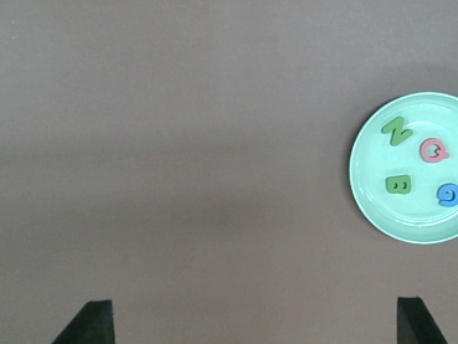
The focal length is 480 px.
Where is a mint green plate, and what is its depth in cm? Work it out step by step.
Position in the image: (426, 155)
Edge pixels: (426, 92), (426, 242)
Apparent size = 242 - 92 = 150 px
Real size: about 19.6 cm
Depth = focal length * real size / apparent size = 480 * 19.6 / 150 = 62.7 cm
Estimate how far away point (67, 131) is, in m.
0.641
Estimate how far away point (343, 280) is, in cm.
65.7
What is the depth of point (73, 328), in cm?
12.8
